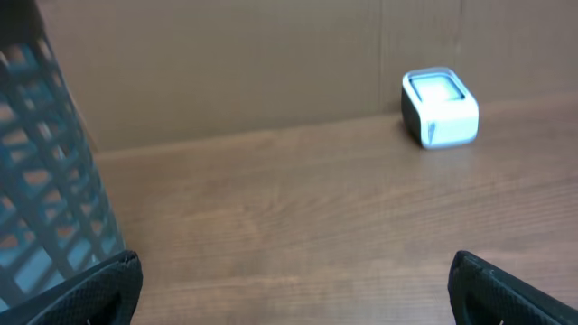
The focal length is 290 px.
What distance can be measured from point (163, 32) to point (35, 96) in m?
0.390

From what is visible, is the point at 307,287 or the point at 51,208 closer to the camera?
the point at 51,208

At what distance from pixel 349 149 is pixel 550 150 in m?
0.283

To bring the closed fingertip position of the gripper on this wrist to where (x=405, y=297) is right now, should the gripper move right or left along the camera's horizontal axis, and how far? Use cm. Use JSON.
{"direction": "right", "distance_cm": 10.3}

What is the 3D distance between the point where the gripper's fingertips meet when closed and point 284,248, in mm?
244

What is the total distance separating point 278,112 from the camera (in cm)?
61.5

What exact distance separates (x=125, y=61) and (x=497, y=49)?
2.329 ft

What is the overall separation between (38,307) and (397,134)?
52.6 cm

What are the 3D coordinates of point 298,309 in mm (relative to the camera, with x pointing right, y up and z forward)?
(7, -133, 266)

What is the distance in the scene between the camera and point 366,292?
10.63 inches

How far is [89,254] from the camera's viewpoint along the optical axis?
24.3 cm

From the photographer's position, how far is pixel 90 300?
0.236 ft

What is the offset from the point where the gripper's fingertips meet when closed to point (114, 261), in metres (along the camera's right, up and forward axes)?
(-0.049, 0.006, -0.013)

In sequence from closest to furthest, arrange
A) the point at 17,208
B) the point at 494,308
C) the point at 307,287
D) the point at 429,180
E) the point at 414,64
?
1. the point at 494,308
2. the point at 17,208
3. the point at 307,287
4. the point at 429,180
5. the point at 414,64

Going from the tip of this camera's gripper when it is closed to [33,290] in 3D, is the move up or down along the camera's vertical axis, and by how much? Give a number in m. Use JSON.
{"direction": "down", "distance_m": 0.047}

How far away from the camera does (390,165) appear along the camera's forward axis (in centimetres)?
43.9

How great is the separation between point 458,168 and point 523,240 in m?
0.137

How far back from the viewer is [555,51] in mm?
553

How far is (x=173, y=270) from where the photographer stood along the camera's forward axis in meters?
0.328

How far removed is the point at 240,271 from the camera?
312 mm

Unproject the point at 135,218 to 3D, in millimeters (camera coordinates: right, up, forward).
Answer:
(-225, -80, 421)

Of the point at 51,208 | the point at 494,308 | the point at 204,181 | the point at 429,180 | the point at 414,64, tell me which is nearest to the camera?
the point at 494,308

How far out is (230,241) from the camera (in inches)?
13.92

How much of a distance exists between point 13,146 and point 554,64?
80.7 centimetres

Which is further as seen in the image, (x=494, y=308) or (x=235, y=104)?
(x=235, y=104)

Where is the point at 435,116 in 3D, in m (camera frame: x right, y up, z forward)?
(0.221, 0.071, 0.444)
